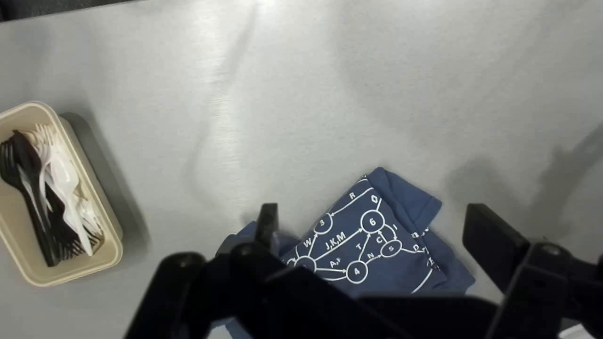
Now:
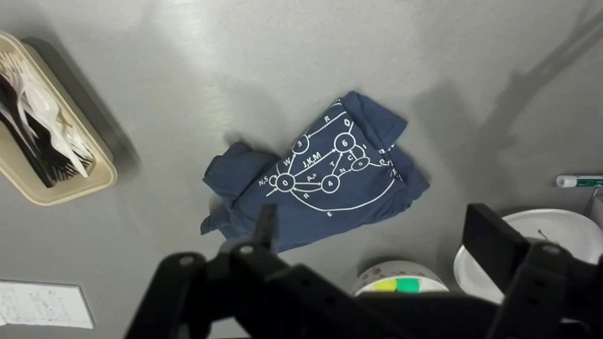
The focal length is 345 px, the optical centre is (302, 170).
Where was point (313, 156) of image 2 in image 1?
[336, 237]
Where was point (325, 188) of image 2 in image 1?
[350, 277]
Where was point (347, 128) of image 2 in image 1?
[375, 205]
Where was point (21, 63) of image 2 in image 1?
[54, 135]
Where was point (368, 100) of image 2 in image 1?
[396, 177]
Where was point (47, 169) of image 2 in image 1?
[53, 246]
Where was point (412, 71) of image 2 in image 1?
[442, 147]
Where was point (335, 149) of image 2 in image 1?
[362, 228]
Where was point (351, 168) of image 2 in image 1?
[381, 254]
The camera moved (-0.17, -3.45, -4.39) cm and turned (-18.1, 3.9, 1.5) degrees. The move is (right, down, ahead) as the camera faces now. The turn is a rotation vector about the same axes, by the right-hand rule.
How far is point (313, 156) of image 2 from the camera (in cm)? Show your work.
In image 1: (336, 237)
Lens distortion: small
Corrected for the turn = (336, 237) rotated by (18.1, -3.9, -1.5) degrees = (312, 126)
Disparity in y = 126 - 156 = -30 px
Pixels from centre = 126 - 170 = -44 px
Depth = (focal length × move down - pixels from centre × move ahead) / disparity = (345 × (-3.45) - (-44) × (-4.39)) / (-30) = (-1190.25 - 193.16) / (-30) = -1383.41 / (-30) = 46.1 cm
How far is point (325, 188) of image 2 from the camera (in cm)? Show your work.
In image 1: (350, 277)
Lens distortion: small
Corrected for the turn = (350, 277) rotated by (18.1, -3.9, -1.5) degrees = (326, 163)
Disparity in y = 163 - 188 = -25 px
Pixels from centre = 163 - 170 = -7 px
Depth = (focal length × move down - pixels from centre × move ahead) / disparity = (345 × (-3.45) - (-7) × (-4.39)) / (-25) = (-1190.25 - 30.73) / (-25) = -1220.98 / (-25) = 48.8 cm
